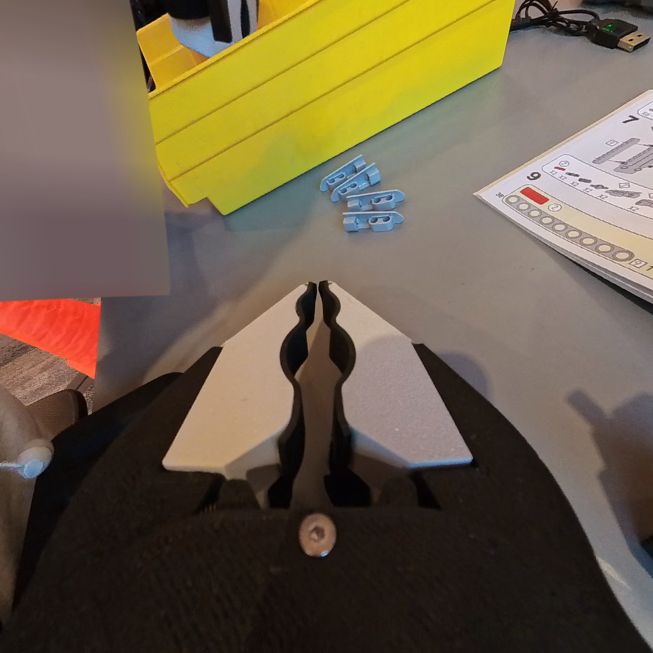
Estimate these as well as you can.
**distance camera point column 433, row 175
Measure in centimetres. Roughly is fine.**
It's about 22 centimetres away.

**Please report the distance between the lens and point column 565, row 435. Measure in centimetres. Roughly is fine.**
Somewhere near 13 centimetres.

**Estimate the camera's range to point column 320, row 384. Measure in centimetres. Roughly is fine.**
That's 17 centimetres.

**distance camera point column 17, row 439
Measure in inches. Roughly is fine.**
The camera is 7 inches from point column 17, row 439.

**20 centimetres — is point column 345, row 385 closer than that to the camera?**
yes

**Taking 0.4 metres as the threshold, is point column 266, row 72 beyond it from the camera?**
no

